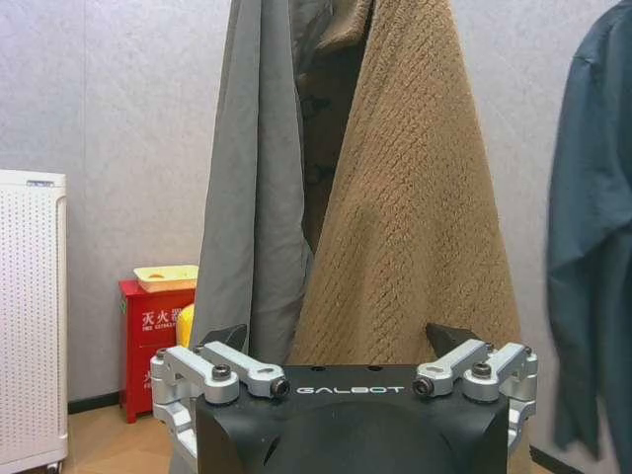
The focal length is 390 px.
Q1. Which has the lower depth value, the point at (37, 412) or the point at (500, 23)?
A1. the point at (37, 412)

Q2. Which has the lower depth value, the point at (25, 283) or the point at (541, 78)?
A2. the point at (25, 283)

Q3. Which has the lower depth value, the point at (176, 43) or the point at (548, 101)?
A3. the point at (548, 101)

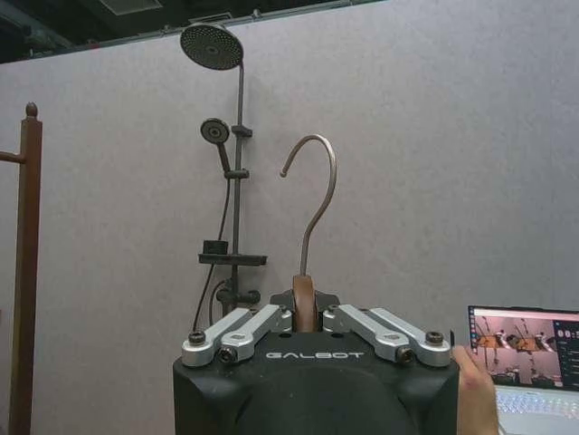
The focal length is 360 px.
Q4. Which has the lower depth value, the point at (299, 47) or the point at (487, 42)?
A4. the point at (487, 42)

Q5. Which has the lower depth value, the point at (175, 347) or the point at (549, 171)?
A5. the point at (549, 171)

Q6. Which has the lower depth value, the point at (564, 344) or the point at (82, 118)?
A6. the point at (564, 344)

